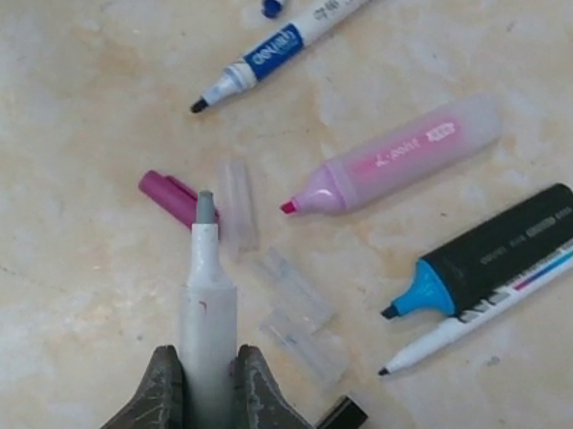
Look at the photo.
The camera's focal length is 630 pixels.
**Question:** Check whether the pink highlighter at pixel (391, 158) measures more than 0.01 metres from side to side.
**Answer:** yes

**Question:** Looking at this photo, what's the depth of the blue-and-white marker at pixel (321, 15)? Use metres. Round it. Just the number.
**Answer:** 0.28

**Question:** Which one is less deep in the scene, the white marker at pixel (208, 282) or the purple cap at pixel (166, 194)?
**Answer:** white marker

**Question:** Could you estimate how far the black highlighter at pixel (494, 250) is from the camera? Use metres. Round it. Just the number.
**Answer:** 0.26

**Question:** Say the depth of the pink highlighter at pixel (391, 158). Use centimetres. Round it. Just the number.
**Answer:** 27

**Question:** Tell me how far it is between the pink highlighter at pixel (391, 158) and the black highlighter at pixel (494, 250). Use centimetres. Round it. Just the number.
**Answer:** 6

